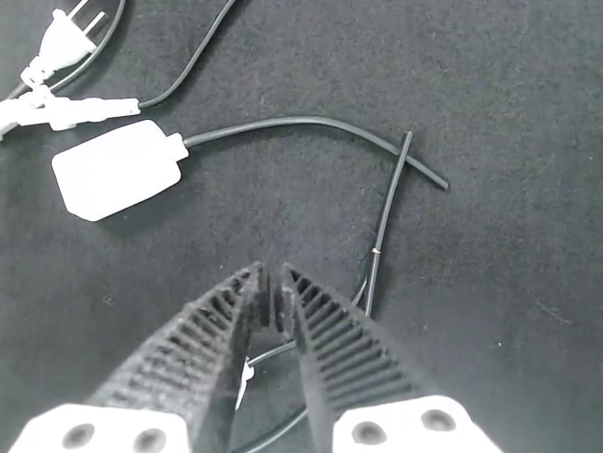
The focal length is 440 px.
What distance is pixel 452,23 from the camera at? about 20.4 centimeters
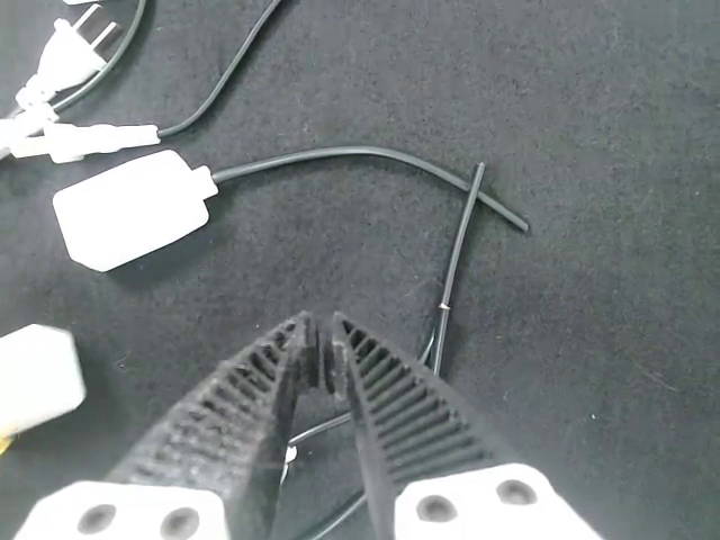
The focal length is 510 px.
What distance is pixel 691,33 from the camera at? about 19.4 centimeters
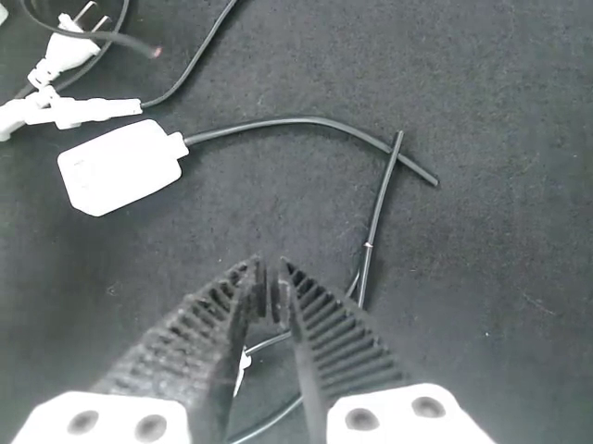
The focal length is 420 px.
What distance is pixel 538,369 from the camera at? about 18.0 centimeters
